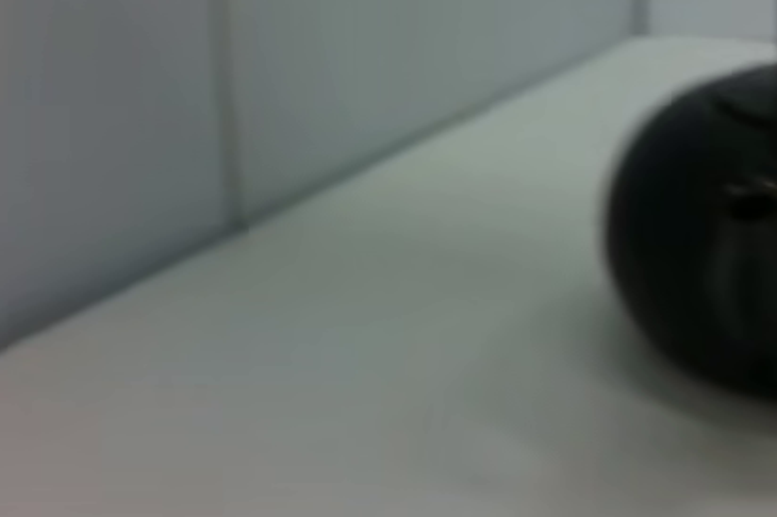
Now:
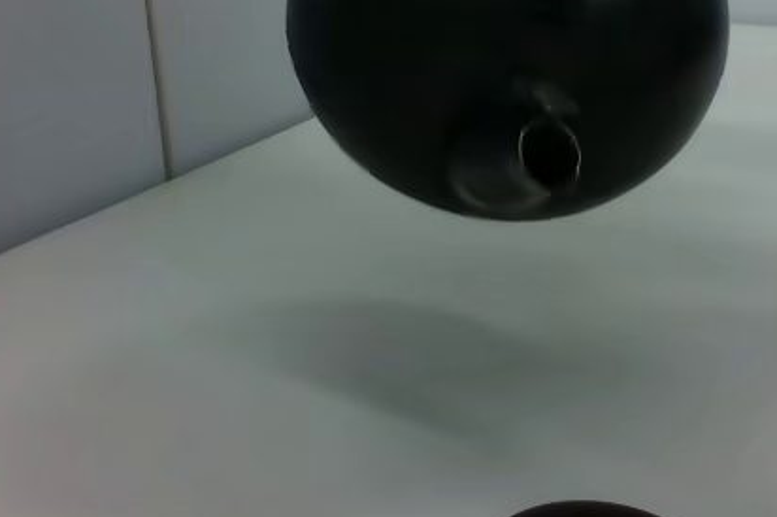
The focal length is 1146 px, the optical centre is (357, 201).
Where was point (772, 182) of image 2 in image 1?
out of view
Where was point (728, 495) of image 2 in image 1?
out of view
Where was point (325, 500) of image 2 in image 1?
out of view
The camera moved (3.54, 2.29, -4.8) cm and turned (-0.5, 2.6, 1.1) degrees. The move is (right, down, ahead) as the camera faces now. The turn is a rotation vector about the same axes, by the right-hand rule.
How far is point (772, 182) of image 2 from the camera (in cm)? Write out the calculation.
In image 1: out of view, so can't triangulate
Depth by eye ≈ 51.3 cm
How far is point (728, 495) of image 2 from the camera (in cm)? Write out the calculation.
In image 1: out of view, so can't triangulate
Depth by eye ≈ 30.5 cm
